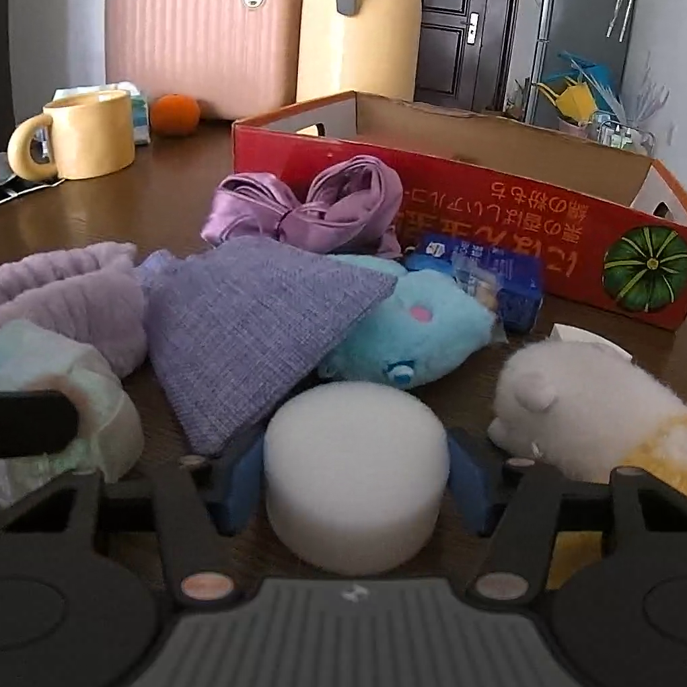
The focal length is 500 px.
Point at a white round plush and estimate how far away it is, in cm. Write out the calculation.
Location: (357, 457)
Endpoints: (266, 478), (447, 478)
Size in the image = 447 − 266 = 181 px
Real size ≈ 5.2 cm
Distance = focal length × real size / size in the image = 500 × 5.2 / 181 = 14.4 cm
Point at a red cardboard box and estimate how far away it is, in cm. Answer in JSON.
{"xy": [619, 238], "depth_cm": 26.4}
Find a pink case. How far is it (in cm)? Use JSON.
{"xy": [208, 25], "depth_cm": 54.4}
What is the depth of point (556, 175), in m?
0.466
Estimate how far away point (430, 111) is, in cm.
48.3
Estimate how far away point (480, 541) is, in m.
0.156
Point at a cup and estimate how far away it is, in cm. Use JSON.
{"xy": [88, 128], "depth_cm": 40.7}
